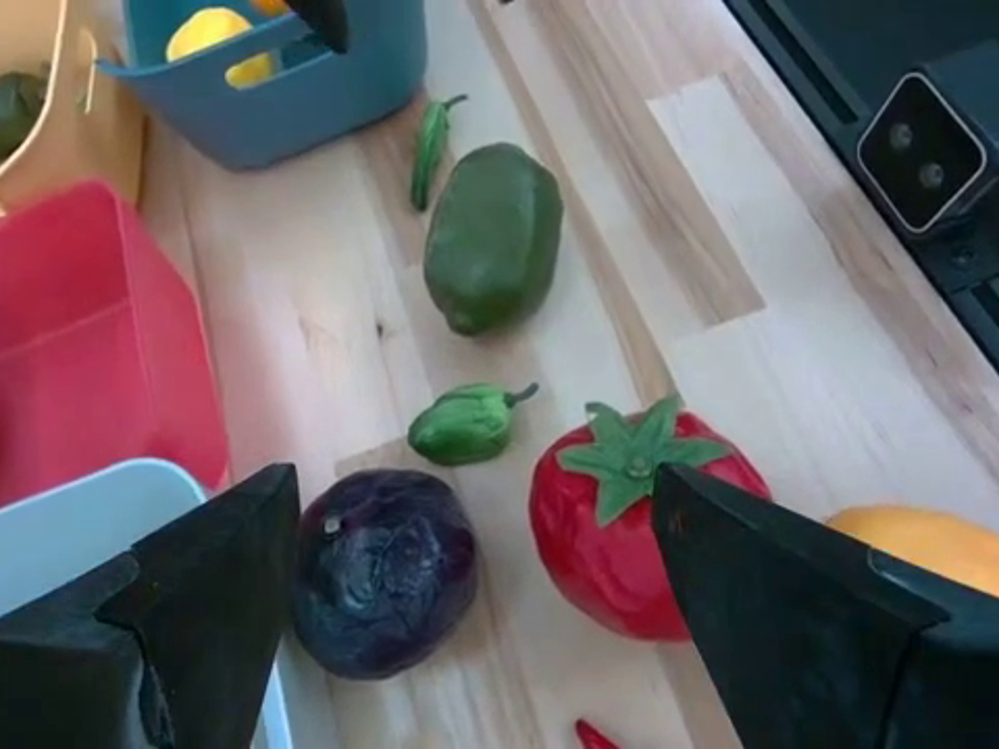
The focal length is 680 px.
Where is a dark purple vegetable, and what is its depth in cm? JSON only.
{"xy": [388, 548], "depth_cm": 19.5}
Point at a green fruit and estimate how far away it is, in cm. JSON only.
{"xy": [494, 238], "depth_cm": 24.1}
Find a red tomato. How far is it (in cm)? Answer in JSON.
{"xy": [604, 560], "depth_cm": 17.9}
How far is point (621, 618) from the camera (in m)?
0.183
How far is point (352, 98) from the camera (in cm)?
30.3
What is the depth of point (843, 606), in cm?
6.5
